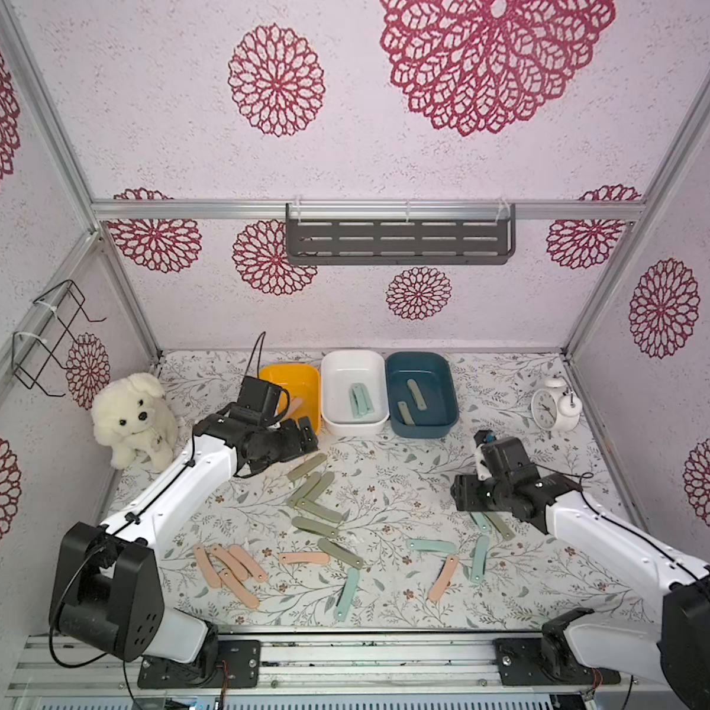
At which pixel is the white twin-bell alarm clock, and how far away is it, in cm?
(555, 410), 98.5 cm
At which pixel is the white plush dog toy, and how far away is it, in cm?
(131, 417), 88.1 cm
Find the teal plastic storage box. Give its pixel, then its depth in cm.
(435, 375), 115.6 cm
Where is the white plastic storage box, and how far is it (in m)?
(355, 383), 1.155 m
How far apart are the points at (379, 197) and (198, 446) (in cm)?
67.0
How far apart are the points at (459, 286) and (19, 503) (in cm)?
104.5
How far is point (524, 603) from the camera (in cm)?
82.3
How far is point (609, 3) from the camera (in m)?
0.703
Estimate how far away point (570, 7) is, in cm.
70.5
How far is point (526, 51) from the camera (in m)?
0.750
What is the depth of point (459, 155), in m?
0.878
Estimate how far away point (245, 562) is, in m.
0.861
